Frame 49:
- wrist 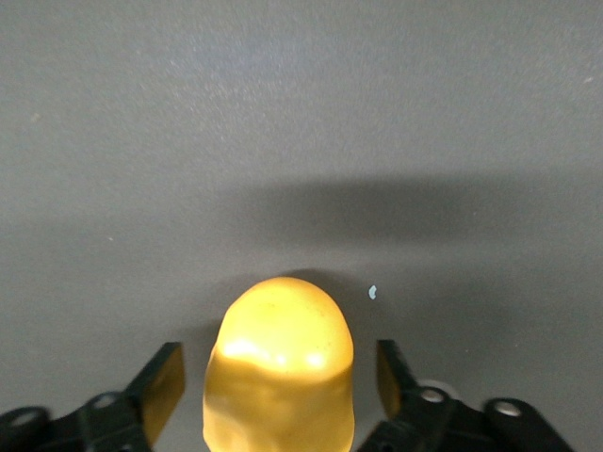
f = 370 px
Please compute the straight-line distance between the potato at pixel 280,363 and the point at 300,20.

It comes to 13.5 centimetres.

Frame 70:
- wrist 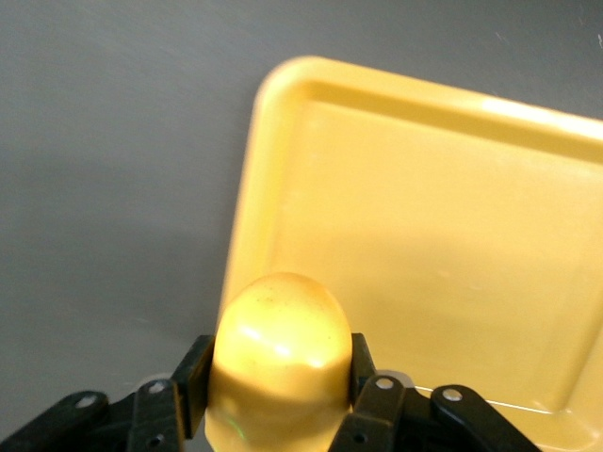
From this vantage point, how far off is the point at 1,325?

Its depth is about 31.6 centimetres.

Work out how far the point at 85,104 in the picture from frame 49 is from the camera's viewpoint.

Maybe 15.8 centimetres.

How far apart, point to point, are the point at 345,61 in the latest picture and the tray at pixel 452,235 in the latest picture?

Close to 15.6 centimetres.

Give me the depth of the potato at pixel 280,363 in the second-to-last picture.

13.3 centimetres, roughly.

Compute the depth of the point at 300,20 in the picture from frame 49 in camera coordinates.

Its depth is about 14.8 centimetres.

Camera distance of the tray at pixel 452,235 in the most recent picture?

Roughly 28.7 centimetres from the viewpoint.

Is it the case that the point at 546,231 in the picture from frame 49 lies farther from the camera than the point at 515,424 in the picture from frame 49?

yes

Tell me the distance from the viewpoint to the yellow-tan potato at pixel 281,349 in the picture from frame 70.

13.7 centimetres, roughly.

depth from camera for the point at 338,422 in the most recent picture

14.3 centimetres or so.

